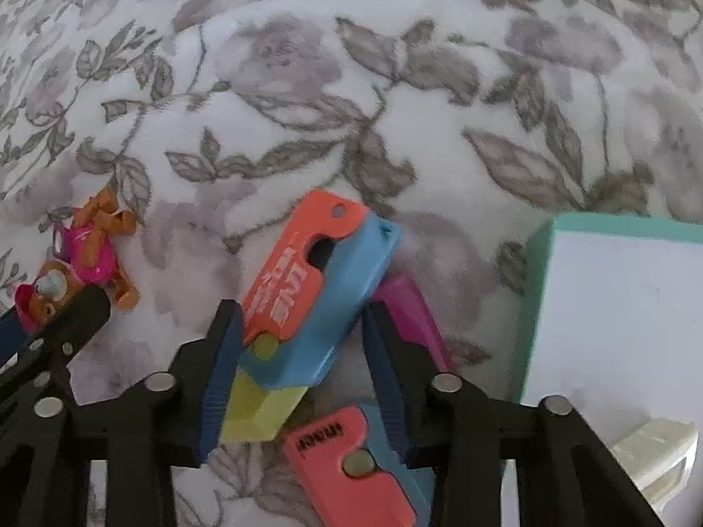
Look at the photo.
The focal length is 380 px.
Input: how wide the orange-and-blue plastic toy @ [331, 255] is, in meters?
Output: ~0.036 meters.
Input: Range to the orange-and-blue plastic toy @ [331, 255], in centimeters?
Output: ~12.4 centimeters.
